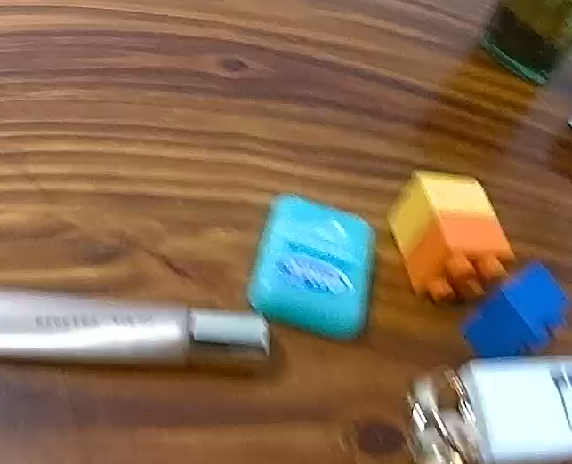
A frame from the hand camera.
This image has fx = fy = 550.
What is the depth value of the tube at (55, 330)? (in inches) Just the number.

6.2

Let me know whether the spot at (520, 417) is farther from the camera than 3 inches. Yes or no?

Yes.

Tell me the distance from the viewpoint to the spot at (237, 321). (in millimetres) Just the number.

167

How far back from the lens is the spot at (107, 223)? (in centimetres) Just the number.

20.2

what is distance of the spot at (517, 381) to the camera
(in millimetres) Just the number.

185

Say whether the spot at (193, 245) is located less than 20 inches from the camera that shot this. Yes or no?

Yes.

